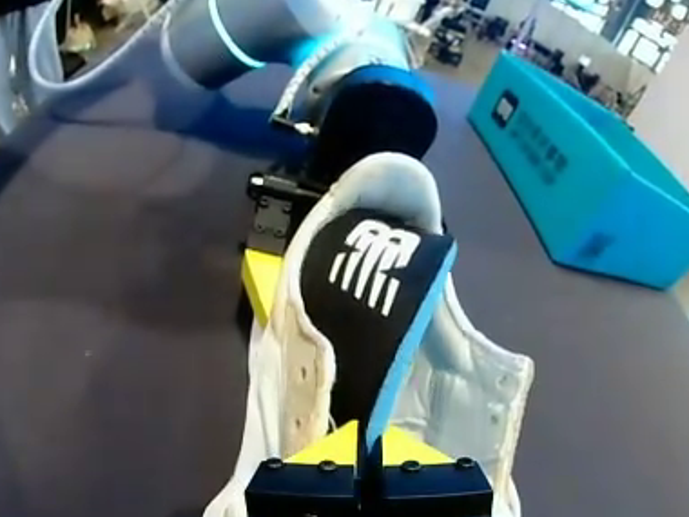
Q1. Is the black insole located at column 374, row 282 further away from the camera than pixel column 165, row 300?
A1. No.

Q2. Which of pixel column 602, row 77 and pixel column 483, row 321 is at the front, depth-wise? Answer in a sentence.
A2. In this photo, of pixel column 602, row 77 and pixel column 483, row 321, the one closer to the camera is pixel column 483, row 321.

Q3. What's the depth to pixel column 461, row 44? Answer in a sentence.
A3. From the viewpoint of this photo, pixel column 461, row 44 is 412.6 centimetres away.

Q4. Work out how much farther pixel column 477, row 19 lies from the camera than pixel column 298, row 427 does. Answer in a sentence.
A4. The front-to-back separation from pixel column 298, row 427 back to pixel column 477, row 19 is 465.9 centimetres.

